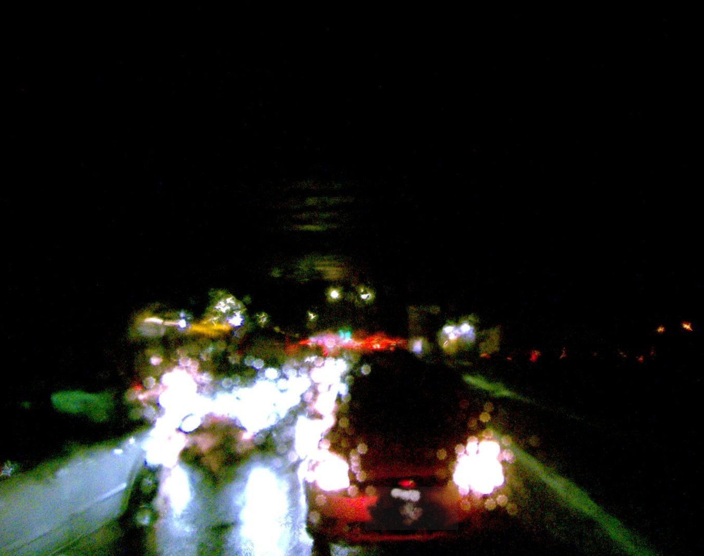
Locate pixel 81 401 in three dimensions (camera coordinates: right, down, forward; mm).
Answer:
(-2276, 1048, 4205)

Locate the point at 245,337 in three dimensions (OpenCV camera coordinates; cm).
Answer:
(-380, 216, 1776)

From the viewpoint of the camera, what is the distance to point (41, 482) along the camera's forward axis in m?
3.25

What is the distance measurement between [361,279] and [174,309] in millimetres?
10785

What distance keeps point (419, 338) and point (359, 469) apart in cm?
4625

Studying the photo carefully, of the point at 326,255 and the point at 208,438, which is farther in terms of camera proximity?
the point at 326,255

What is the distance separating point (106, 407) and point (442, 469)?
9.89 ft

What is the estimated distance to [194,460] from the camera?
7862 mm

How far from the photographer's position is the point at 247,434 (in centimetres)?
821

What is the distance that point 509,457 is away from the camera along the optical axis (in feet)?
21.3

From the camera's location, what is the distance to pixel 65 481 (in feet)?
11.2

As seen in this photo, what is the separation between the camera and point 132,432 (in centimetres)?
447

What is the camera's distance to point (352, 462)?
11.9ft

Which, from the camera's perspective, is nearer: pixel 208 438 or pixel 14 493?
pixel 14 493

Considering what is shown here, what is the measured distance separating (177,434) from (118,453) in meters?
4.15

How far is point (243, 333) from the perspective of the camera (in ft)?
57.9

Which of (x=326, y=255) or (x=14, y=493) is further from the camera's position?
(x=326, y=255)

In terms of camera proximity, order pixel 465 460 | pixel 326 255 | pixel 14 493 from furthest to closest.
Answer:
pixel 326 255 > pixel 465 460 > pixel 14 493

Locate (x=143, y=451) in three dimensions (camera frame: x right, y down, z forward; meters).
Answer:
(-1.91, 1.59, 4.44)

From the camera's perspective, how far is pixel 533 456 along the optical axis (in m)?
6.16

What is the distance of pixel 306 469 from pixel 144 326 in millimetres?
21590

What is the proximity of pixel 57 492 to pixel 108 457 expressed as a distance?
69 centimetres

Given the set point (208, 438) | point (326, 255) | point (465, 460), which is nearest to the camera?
point (465, 460)
